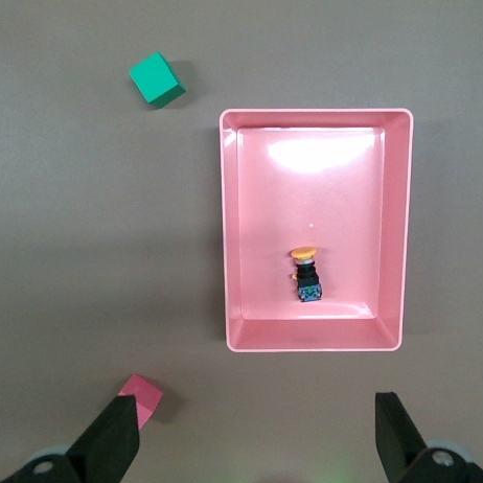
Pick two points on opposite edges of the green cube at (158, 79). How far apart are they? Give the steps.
True size: about 5.2 cm
Opposite edges: (140, 92), (173, 70)
Size in the image = sqrt((173 - 140)^2 + (92 - 70)^2) = 40 px
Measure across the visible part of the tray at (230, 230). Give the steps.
True size: about 32.7 cm
Opposite edges: (316, 109), (316, 350)
Size in the image = 350 - 109 = 241 px
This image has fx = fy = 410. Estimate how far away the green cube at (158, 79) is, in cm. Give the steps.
Depth = focal length * true size / size in the image = 410 * 5.2 / 40 = 53.3 cm
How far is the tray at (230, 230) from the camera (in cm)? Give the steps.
Depth = focal length * true size / size in the image = 410 * 32.7 / 241 = 55.6 cm
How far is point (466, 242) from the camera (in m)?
0.627
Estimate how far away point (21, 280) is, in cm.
64.2
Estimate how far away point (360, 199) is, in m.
0.615
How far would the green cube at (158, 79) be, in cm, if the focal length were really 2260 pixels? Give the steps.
Depth = focal length * true size / size in the image = 2260 * 5.2 / 40 = 293.8 cm
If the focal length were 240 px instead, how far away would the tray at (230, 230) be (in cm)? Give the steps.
Depth = focal length * true size / size in the image = 240 * 32.7 / 241 = 32.6 cm
